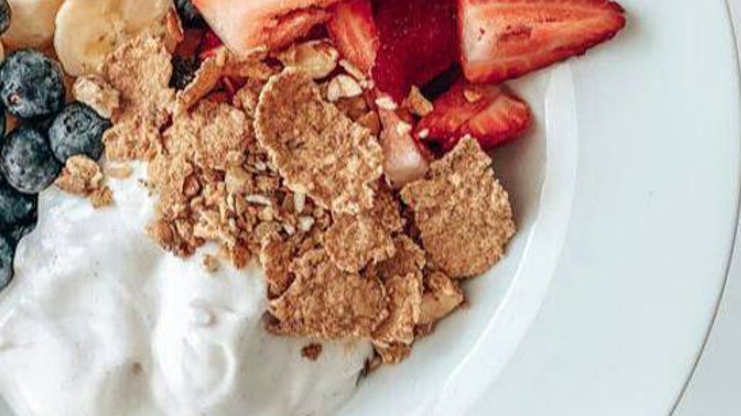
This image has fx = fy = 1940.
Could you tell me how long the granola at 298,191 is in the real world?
9 cm
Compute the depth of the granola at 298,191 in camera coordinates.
38 cm
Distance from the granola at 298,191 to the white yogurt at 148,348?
4 cm
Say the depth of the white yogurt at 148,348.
39 cm
